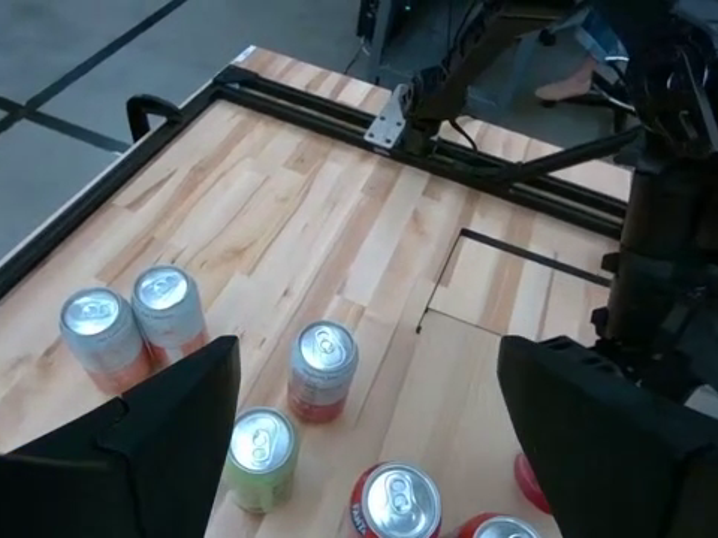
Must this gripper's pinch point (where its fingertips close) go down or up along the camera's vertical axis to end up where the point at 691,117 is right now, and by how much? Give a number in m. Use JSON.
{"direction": "up", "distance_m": 0.102}

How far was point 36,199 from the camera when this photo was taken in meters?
1.67

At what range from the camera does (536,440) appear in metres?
0.09

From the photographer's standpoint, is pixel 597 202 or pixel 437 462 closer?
pixel 437 462

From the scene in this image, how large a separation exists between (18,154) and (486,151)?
5.985 ft

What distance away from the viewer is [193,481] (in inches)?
3.02

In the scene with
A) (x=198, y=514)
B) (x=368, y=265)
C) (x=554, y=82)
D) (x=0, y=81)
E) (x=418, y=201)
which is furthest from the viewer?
(x=554, y=82)

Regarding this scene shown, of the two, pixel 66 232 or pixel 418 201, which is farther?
pixel 418 201

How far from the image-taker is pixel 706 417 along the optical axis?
7.2 cm

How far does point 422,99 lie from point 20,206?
1.58 metres

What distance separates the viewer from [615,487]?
7.2 centimetres

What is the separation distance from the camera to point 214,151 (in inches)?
30.72

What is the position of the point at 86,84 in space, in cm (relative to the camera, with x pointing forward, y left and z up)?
(215.9, 126.8, 85.8)

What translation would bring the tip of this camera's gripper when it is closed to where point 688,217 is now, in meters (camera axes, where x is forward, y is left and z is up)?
(0.185, -0.189, 0.051)

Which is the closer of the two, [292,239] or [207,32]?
[292,239]

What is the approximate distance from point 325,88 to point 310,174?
250 millimetres

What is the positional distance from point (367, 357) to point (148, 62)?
2369 millimetres

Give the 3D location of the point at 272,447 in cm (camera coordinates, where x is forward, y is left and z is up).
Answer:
(37.9, 6.9, -14.2)

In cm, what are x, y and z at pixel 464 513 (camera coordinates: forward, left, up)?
(44.7, -9.6, -22.5)

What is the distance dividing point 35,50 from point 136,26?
0.54 meters

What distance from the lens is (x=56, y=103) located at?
6.673ft

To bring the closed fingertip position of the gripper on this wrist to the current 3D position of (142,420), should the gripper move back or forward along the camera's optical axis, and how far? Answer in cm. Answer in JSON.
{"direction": "back", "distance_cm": 4.5}

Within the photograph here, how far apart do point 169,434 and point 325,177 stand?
2.422 feet

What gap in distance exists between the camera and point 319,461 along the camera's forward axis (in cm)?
49.7

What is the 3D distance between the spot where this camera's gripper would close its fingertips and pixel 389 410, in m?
0.46

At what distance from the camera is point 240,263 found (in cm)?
64.4

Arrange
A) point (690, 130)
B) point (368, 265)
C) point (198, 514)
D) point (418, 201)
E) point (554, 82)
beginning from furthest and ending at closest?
1. point (554, 82)
2. point (418, 201)
3. point (368, 265)
4. point (690, 130)
5. point (198, 514)
